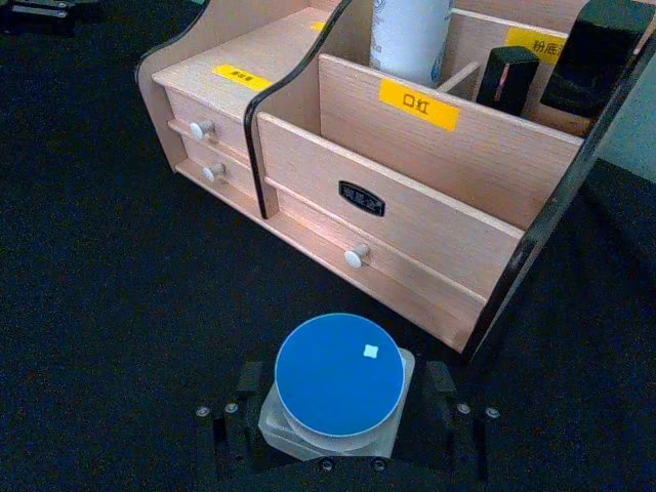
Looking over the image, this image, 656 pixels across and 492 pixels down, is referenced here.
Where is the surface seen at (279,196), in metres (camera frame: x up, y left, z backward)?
(0.035, 0.032, -0.281)

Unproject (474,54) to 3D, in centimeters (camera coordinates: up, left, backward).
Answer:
(11.8, -9.1, -24.6)

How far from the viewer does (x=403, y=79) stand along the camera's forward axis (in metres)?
0.22

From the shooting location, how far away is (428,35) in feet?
0.73

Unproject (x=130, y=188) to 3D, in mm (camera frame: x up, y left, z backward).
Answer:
(48, 162, -334)

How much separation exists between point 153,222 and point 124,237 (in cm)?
2.3

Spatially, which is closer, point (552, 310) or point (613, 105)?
point (613, 105)

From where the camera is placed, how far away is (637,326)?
233mm

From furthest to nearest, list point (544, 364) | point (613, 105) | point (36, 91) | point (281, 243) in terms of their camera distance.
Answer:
point (36, 91) > point (281, 243) > point (544, 364) > point (613, 105)

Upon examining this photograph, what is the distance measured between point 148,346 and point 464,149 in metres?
0.21

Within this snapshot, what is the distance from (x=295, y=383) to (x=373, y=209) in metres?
0.10

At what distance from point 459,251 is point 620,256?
15.2cm

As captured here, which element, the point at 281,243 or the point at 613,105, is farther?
the point at 281,243

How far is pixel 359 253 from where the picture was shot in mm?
242

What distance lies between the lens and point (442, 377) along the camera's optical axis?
0.15 meters

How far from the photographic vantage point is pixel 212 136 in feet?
0.94

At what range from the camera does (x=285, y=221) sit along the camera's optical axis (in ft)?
0.95

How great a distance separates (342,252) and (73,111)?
34.5 centimetres

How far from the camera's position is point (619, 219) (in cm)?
28.6

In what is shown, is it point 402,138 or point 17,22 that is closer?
point 402,138

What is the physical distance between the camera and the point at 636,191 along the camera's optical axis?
305 millimetres

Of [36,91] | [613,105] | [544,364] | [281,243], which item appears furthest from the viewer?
[36,91]

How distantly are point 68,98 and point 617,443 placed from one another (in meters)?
0.55
